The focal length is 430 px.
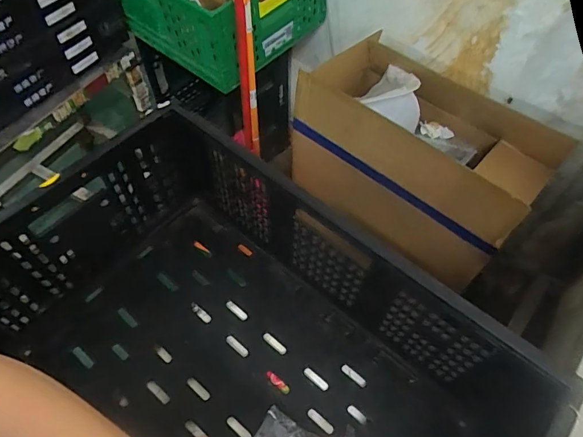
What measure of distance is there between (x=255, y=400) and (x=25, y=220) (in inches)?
14.76

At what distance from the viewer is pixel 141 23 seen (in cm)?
114.0

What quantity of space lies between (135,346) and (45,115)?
2.291 feet

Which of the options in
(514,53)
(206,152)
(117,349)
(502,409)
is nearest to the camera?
(502,409)

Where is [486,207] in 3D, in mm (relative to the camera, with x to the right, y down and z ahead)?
(385, -21, 843)

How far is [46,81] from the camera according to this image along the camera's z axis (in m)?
1.041

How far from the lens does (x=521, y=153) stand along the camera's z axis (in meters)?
1.007

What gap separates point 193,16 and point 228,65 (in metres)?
0.127

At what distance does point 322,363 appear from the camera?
62.2cm

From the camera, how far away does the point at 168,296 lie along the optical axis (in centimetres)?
67.4

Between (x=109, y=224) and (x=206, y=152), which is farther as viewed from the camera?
(x=206, y=152)

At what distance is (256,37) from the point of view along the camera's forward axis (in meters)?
1.013

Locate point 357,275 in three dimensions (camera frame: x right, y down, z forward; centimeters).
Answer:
(8.4, 7.2, 54.2)

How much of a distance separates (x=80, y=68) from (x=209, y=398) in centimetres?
90.1

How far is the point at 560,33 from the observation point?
85.8 centimetres

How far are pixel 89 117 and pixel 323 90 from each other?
1.071 m

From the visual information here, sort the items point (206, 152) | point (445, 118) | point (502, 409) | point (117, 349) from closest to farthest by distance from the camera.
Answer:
point (502, 409) → point (117, 349) → point (206, 152) → point (445, 118)

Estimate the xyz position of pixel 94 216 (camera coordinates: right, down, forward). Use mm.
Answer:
(-276, -3, 600)

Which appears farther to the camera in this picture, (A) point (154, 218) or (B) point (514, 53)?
(B) point (514, 53)

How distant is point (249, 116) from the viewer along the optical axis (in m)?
1.144

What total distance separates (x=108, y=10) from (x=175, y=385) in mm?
939

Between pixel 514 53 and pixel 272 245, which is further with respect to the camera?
pixel 514 53

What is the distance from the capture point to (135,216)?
678mm
